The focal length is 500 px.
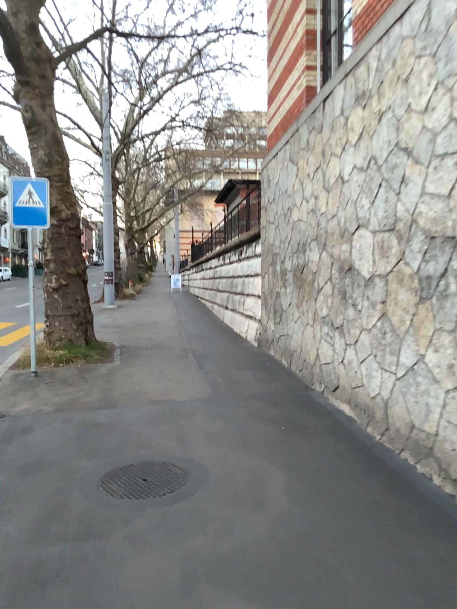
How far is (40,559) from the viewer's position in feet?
9.09

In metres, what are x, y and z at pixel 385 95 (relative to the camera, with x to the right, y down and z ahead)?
(1.37, -1.76, 4.36)

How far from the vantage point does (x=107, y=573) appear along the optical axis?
8.61ft

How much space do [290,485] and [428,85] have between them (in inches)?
119

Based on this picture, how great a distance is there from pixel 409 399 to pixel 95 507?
2486mm

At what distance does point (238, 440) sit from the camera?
14.9 ft

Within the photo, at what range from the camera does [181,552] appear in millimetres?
2799

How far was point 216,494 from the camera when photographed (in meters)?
3.48

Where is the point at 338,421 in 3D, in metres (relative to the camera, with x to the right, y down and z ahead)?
(1.10, 1.22, 4.98)

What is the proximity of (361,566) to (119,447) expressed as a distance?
2.44 metres

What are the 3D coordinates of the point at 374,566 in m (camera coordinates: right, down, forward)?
(0.76, 1.39, 2.61)

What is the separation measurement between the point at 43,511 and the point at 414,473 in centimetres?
262

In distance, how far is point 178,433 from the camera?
477 centimetres

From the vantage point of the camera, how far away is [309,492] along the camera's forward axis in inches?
137

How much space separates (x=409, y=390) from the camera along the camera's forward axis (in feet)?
13.1

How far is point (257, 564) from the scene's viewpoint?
267 cm
